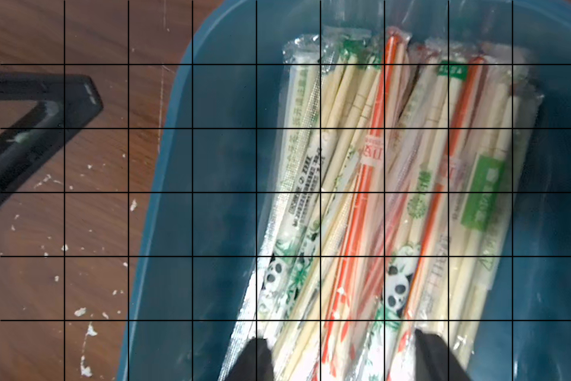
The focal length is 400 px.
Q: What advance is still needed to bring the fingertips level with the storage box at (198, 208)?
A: Roughly 87 millimeters.
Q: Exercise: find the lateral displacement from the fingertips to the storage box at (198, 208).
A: 61 millimeters left.
